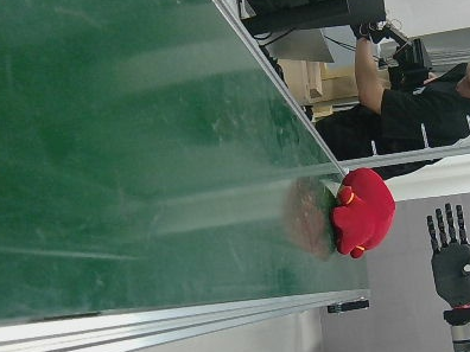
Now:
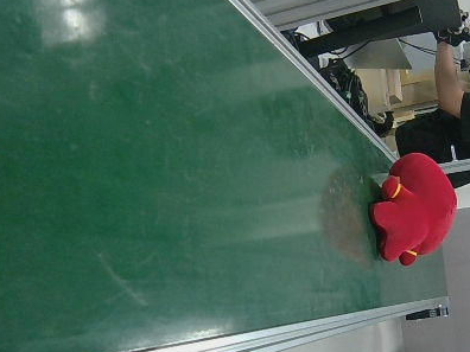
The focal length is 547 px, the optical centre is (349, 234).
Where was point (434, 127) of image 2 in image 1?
[354, 123]
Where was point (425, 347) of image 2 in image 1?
[344, 341]
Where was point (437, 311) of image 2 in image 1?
[358, 303]
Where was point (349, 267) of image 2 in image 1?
[285, 249]
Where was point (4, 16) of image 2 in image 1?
out of view
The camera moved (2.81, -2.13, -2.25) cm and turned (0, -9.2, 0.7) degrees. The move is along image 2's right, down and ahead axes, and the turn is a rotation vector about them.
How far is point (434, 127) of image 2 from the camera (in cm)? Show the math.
Match in image 1: (354, 123)
Lens distortion: small
Without the rotation = (354, 123) rotated by (0, 9.2, -0.7) degrees = (441, 121)
Shift in x = 441 - 434 = 7 px, too small to triangulate
Estimated depth ~ 203.8 cm
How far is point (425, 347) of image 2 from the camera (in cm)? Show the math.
Match in image 1: (344, 341)
Lens distortion: small
Without the rotation = (344, 341) rotated by (0, 9.2, -0.7) degrees = (434, 342)
Shift in x = 434 - 425 = 9 px, too small to triangulate
Estimated depth ~ 180.8 cm
